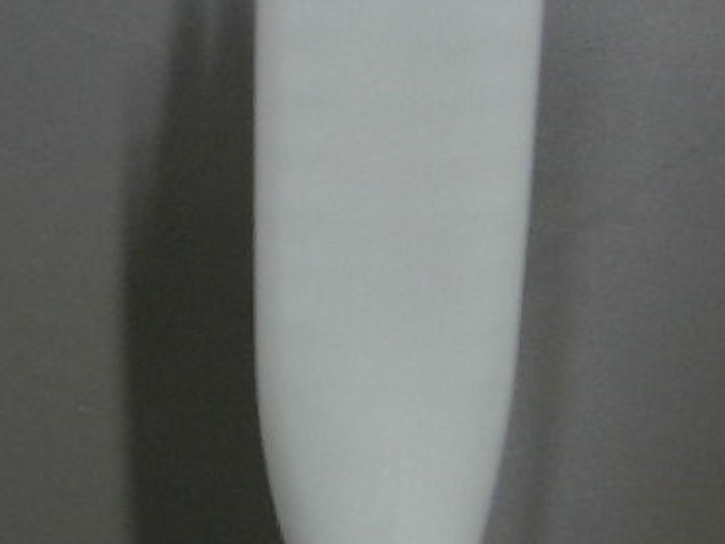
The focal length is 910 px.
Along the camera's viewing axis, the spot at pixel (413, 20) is 11.3 cm out.
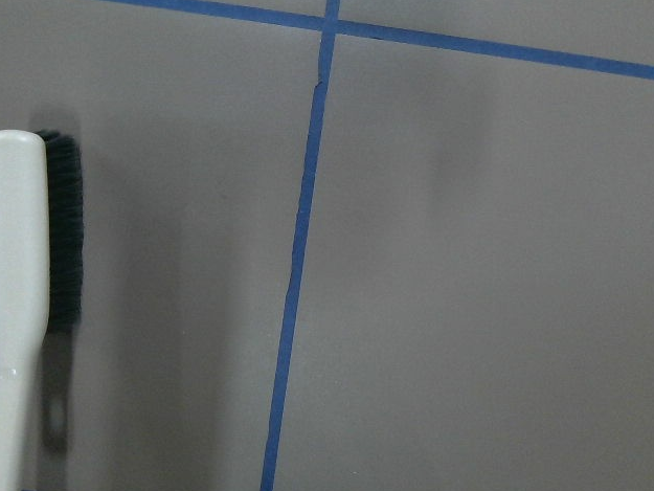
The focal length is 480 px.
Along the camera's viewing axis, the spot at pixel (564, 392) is 38.7 cm out.
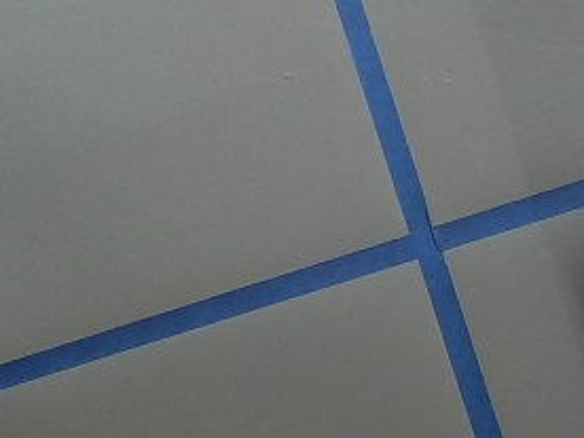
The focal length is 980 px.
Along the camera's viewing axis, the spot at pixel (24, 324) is 39.9 cm out.
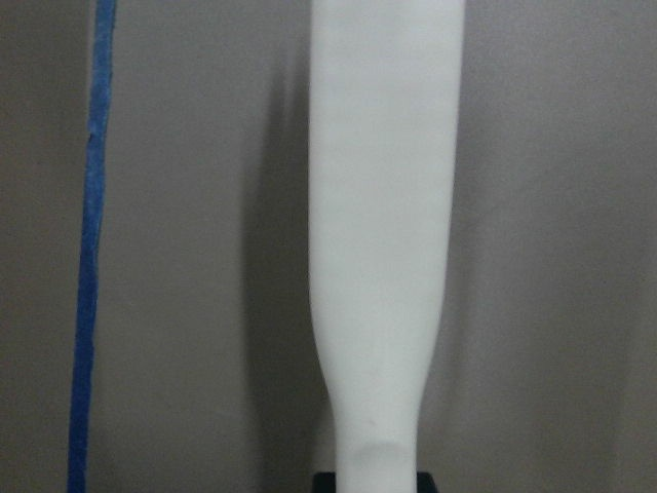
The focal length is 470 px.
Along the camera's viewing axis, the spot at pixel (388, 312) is 11.7 cm out.
